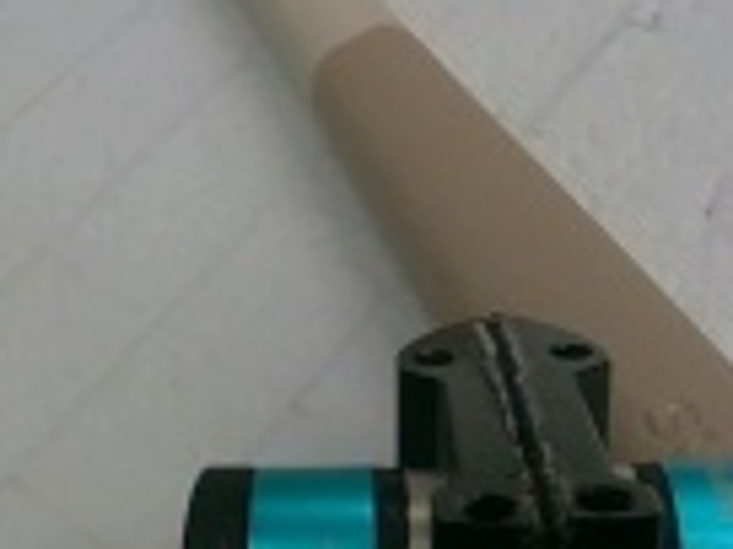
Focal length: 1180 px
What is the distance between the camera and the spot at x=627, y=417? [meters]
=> The depth is 0.099 meters.
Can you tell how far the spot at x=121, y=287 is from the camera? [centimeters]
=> Its depth is about 13.8 centimeters.
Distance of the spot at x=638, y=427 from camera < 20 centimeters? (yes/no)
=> yes
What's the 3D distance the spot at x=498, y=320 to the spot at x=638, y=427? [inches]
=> My estimate is 0.6 inches.
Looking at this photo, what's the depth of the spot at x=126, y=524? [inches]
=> That's 4.7 inches.
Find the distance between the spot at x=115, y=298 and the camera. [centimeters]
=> 13.7 centimeters or so.
